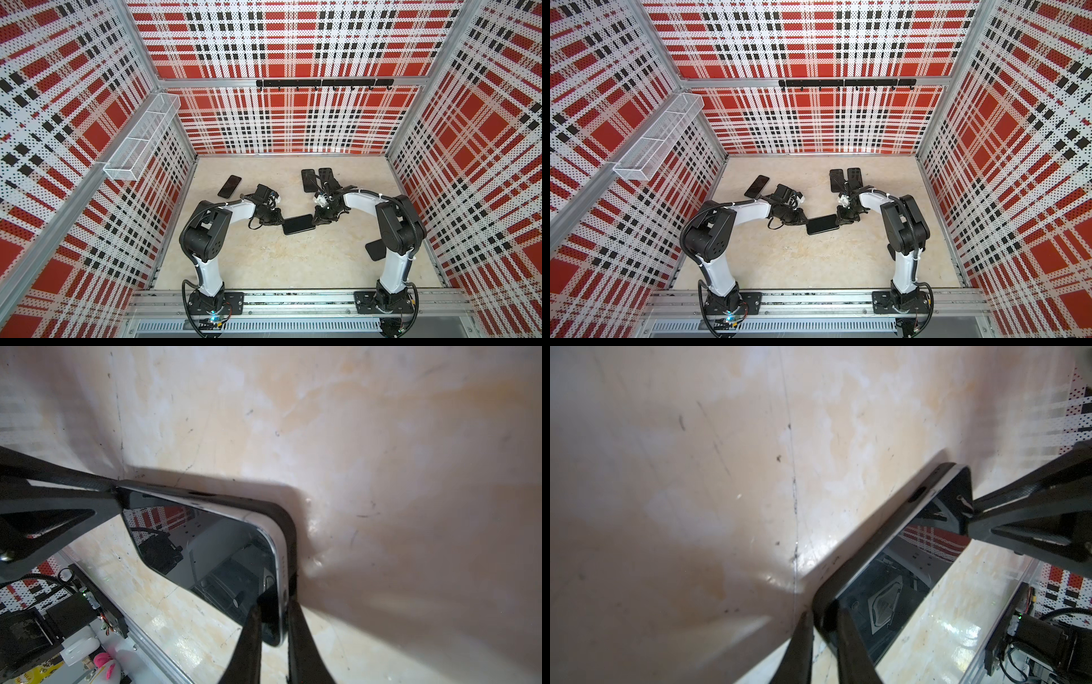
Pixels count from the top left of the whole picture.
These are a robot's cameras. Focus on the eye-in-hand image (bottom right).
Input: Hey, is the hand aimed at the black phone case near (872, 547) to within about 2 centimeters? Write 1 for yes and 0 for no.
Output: 0
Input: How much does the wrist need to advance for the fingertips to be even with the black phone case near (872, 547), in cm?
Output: approximately 2.7 centimeters
